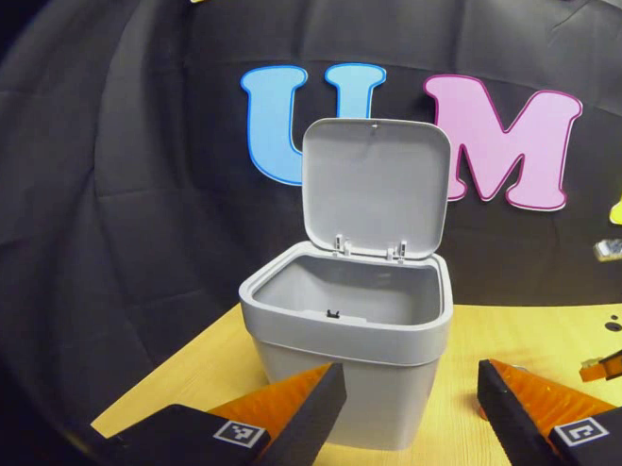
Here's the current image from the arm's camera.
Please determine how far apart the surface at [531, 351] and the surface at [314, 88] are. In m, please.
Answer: 0.825 metres
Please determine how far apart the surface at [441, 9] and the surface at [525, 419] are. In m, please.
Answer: 0.737 metres
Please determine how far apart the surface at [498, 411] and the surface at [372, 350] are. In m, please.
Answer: 0.154 metres
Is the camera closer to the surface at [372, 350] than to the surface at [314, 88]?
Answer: yes
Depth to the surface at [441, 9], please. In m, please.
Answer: 0.430 metres
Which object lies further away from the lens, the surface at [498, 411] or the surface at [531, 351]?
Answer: the surface at [531, 351]
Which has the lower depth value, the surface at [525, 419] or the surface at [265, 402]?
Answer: the surface at [525, 419]
